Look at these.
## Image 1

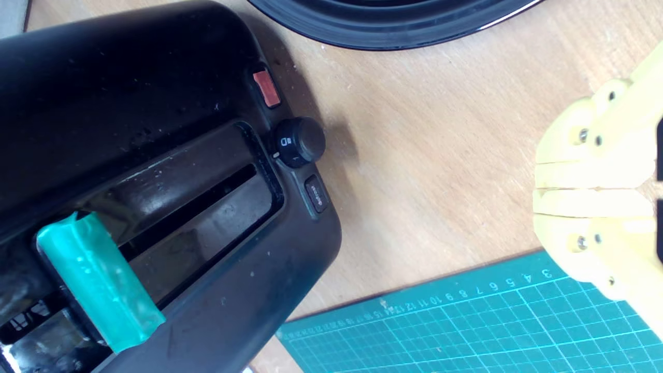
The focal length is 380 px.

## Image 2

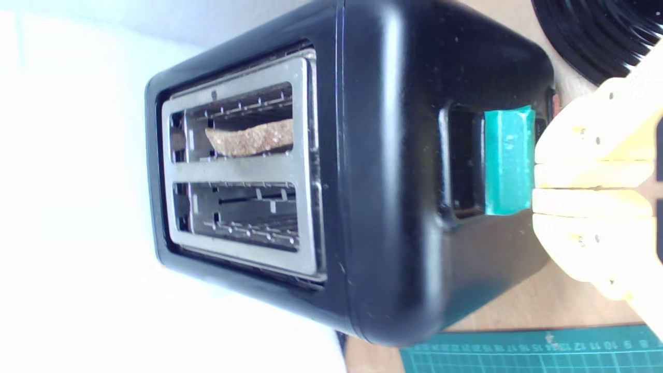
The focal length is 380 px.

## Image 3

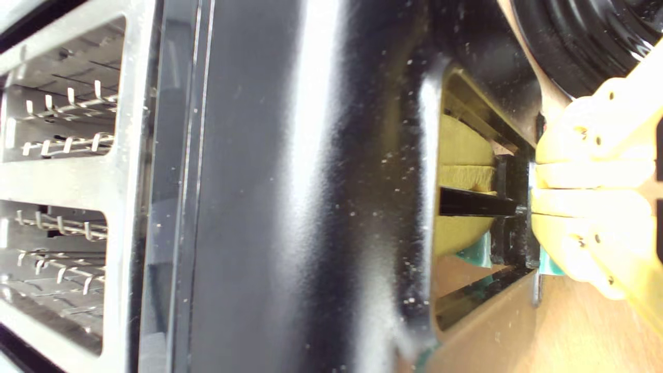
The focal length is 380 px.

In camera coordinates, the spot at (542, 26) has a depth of 274 mm.
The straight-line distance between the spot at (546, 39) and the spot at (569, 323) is 201 mm.
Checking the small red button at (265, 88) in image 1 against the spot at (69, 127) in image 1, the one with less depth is the spot at (69, 127) in image 1.
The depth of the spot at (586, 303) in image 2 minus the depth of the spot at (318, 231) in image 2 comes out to 112 mm.
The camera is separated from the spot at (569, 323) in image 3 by 267 mm.
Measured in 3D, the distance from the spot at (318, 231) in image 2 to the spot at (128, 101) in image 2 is 466 mm.
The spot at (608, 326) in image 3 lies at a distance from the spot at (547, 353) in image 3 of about 44 mm.
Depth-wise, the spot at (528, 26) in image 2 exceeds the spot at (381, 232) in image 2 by 194 mm.
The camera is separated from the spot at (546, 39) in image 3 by 271 mm.
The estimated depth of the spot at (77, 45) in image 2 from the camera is 574 mm.
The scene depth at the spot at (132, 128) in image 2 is 603 mm.
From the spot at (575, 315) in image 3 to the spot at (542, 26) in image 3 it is 206 mm.
